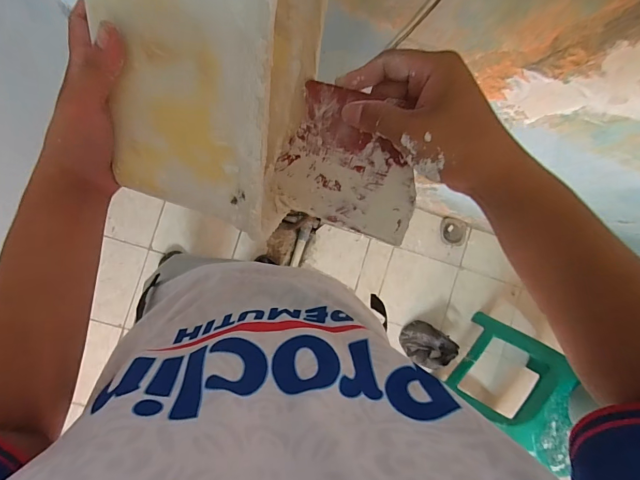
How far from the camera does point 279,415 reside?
23.5cm

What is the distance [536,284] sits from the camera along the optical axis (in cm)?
31.2

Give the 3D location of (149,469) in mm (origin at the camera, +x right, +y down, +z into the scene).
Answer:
(-82, 110, 175)

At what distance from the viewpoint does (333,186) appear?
318mm

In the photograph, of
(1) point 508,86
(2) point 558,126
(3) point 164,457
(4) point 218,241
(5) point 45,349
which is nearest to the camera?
(3) point 164,457

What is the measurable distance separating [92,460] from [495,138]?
1.010 feet

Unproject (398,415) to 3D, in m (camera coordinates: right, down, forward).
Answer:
(0.052, 0.117, 0.257)

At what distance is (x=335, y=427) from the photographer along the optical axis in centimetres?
22.7

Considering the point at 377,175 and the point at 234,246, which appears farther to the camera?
the point at 234,246

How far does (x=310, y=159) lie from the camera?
32.1cm

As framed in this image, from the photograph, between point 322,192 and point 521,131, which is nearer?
point 322,192

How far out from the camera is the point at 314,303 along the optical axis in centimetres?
34.5

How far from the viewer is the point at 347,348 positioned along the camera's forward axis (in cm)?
30.7

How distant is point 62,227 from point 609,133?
812mm

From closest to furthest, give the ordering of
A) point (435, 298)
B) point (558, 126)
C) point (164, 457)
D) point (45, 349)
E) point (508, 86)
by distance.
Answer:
point (164, 457)
point (45, 349)
point (508, 86)
point (558, 126)
point (435, 298)

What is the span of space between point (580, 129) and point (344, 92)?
0.583m

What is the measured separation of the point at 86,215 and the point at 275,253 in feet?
3.731

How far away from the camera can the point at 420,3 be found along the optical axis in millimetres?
503

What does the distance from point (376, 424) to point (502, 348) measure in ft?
5.223

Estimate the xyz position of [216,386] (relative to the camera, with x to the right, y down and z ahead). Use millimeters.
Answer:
(-70, 98, 249)

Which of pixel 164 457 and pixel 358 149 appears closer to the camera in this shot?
pixel 164 457

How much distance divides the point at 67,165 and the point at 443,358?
147.7 cm

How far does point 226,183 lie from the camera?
269mm
